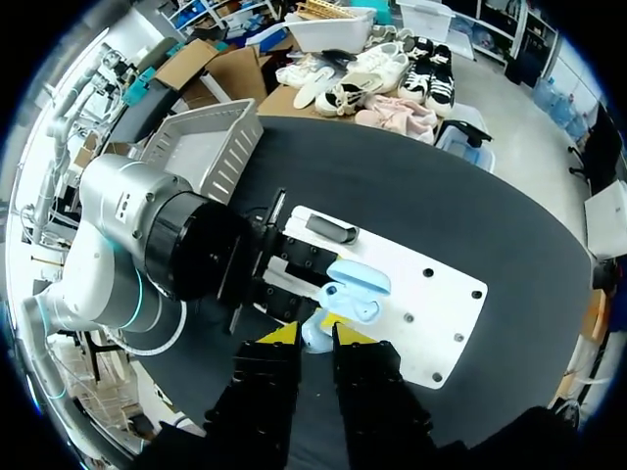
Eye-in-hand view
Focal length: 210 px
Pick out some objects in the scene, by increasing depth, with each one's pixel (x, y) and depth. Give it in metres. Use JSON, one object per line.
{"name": "white mounting plate", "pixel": [432, 309], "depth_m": 0.222}
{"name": "gray plastic basket", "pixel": [211, 147], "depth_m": 0.385}
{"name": "white sneaker", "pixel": [343, 99], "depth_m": 0.538}
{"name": "white sneaker", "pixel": [295, 75], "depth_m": 0.635}

